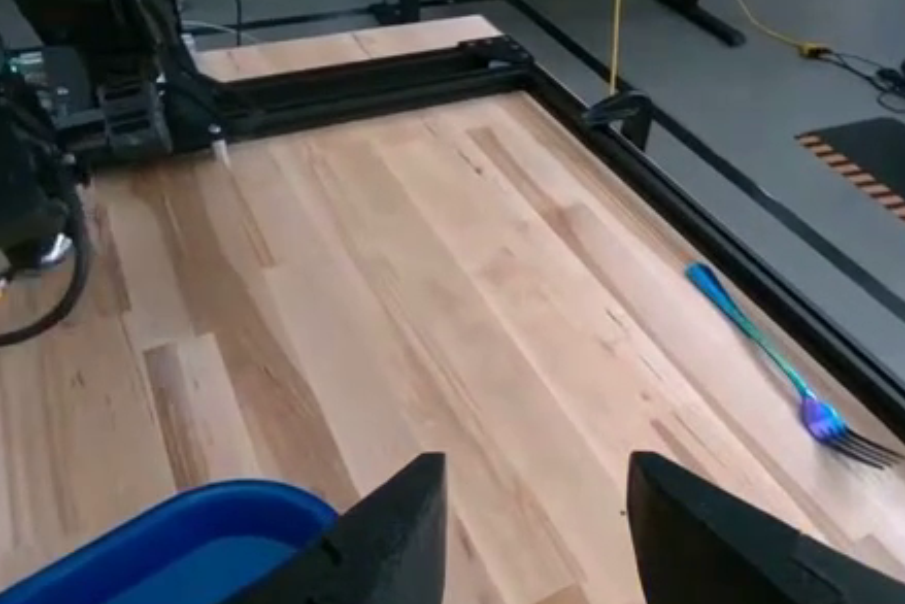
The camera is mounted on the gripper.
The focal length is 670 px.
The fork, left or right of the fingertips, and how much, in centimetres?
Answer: 20.5 right
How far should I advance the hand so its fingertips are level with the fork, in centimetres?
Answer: 28.3
